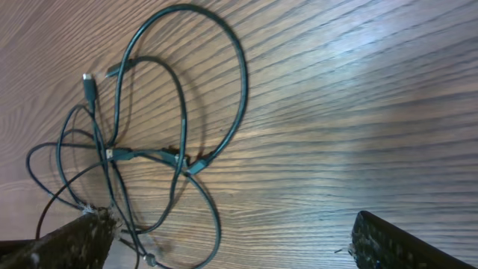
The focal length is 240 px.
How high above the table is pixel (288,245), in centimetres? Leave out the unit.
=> 0.0
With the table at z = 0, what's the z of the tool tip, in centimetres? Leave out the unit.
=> 10.6
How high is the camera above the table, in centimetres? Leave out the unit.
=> 17.8
